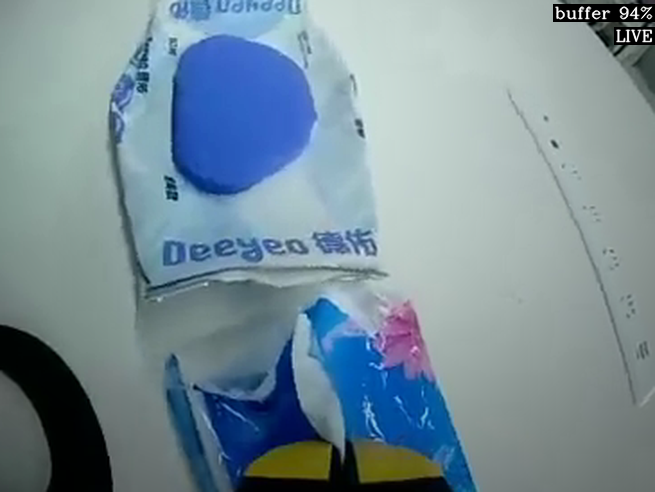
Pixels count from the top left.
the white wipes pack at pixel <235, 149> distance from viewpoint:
16.9 cm
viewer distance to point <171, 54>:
19.1 cm
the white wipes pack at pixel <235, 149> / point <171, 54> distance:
8.9 cm
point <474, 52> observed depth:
31.4 cm
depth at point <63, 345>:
12.3 cm
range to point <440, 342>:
17.2 cm
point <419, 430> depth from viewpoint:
12.2 cm
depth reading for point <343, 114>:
19.4 cm
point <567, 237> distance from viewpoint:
24.0 cm
